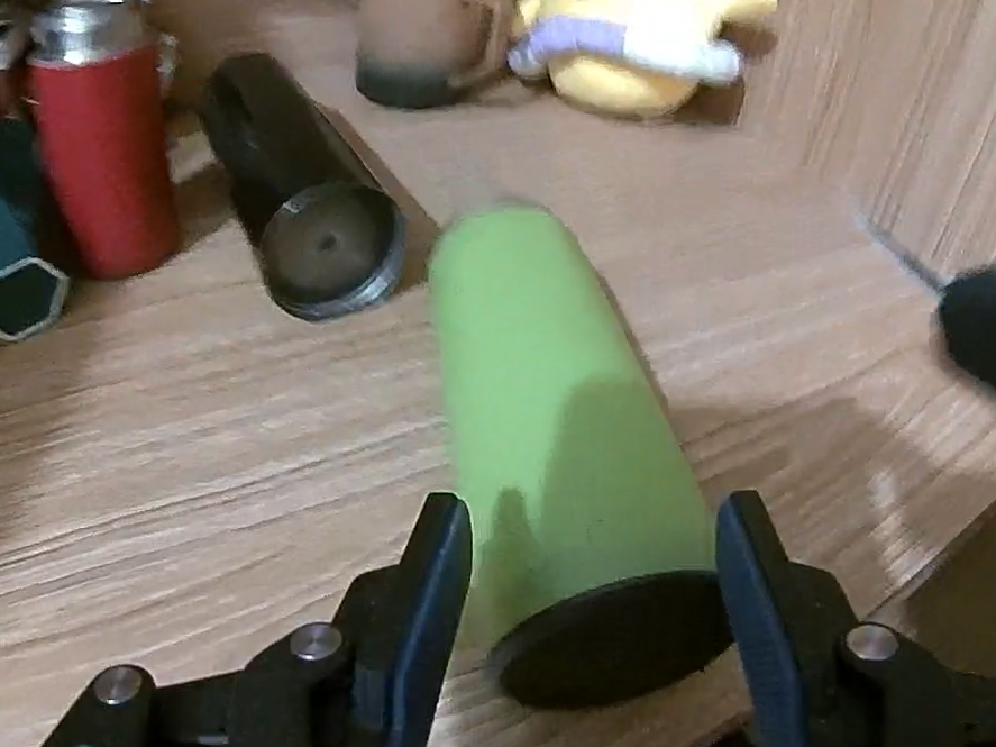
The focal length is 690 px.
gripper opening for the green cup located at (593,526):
5.6 centimeters
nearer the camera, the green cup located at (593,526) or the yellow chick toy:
The green cup
